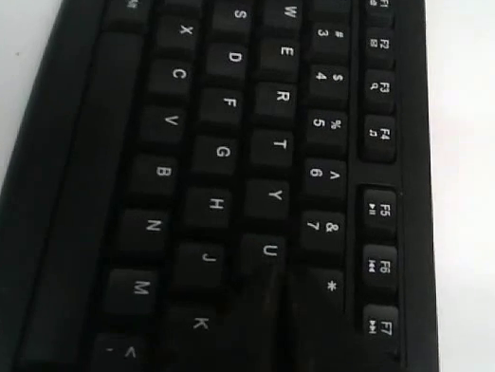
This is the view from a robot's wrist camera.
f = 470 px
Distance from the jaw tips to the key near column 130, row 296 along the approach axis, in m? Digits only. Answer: 0.018
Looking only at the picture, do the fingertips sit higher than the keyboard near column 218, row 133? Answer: no
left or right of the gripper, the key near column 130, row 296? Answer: left
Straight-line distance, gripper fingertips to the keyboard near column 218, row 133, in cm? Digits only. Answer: 7.2
